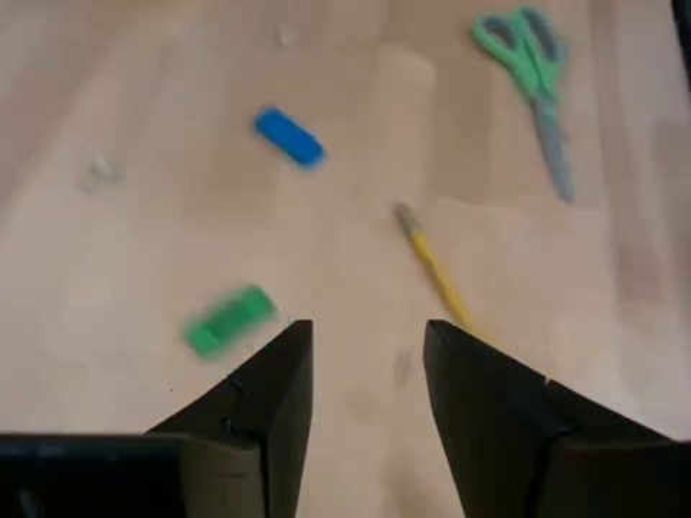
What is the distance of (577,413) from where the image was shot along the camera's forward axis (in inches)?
2.64

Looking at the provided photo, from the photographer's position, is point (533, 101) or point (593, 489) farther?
point (533, 101)

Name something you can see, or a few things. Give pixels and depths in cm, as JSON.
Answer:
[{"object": "green eraser", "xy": [232, 320], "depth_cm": 25.1}, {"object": "blue eraser", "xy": [290, 138], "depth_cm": 31.0}]

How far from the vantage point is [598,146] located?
389 mm

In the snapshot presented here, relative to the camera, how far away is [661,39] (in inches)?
18.91

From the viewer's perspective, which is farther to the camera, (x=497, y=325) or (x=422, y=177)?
(x=422, y=177)

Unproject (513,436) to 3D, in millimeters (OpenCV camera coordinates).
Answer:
(22, 23, 61)

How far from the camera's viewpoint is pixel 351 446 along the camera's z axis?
9.48 inches

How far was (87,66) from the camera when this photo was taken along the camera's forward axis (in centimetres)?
30.3

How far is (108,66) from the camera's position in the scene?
0.307m

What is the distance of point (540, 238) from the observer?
33.3 cm

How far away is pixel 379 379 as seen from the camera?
0.260m

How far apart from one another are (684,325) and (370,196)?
9.13 inches

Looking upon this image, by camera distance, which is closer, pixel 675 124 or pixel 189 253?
pixel 189 253

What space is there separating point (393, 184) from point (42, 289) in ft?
0.727

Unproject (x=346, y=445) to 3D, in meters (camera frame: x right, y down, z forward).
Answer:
(0.000, 0.097, 0.240)

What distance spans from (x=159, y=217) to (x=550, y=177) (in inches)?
11.09
